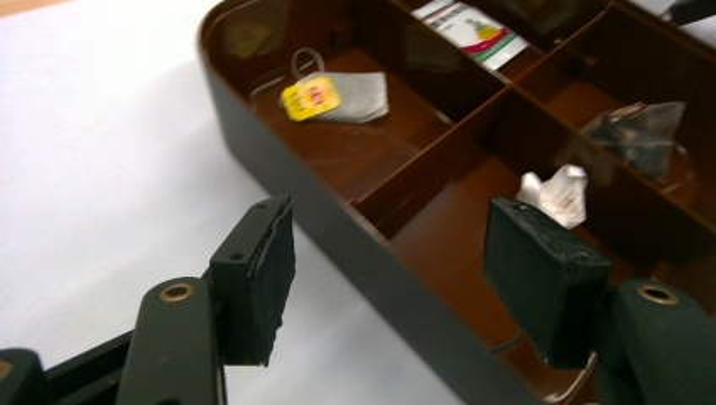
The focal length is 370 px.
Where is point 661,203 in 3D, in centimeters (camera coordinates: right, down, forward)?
(14.5, 0.0, 17.4)

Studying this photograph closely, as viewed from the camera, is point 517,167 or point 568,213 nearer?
point 568,213

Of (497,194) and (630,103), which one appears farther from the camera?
(630,103)

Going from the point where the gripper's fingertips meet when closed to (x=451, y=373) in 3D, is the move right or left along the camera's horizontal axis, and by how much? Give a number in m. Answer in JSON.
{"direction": "right", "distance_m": 0.029}

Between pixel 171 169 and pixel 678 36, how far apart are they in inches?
12.79

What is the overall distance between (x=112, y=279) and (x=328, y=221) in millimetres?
108

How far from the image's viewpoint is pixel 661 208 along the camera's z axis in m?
0.175

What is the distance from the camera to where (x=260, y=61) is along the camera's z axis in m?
0.227

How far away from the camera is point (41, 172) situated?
0.193 metres

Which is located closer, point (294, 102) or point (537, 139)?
point (537, 139)

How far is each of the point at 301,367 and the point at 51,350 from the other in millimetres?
106

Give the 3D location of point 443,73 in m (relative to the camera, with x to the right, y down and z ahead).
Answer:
(0.052, -0.080, 0.225)

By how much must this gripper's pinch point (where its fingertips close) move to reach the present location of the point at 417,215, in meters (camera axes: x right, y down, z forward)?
(0.024, -0.001, 0.092)

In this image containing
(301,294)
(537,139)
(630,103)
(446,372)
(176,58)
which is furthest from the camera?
(630,103)

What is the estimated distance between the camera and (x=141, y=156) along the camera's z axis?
8.07 inches

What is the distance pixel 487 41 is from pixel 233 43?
19.0cm

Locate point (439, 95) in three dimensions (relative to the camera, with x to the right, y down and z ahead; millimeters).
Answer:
(53, -70, 237)

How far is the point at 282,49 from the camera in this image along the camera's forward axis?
0.769 ft

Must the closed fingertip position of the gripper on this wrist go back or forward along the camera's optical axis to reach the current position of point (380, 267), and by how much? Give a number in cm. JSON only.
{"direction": "forward", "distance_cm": 2.7}

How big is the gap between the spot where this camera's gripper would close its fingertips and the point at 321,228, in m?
0.061

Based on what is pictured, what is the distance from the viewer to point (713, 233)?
165 millimetres

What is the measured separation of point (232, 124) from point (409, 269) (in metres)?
0.114

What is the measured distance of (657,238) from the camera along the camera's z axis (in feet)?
0.604

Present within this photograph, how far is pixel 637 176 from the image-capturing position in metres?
0.176

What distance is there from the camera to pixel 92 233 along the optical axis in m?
0.180

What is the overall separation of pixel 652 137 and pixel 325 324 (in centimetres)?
22.8

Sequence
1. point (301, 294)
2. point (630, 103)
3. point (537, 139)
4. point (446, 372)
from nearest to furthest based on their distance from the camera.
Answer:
1. point (446, 372)
2. point (301, 294)
3. point (537, 139)
4. point (630, 103)
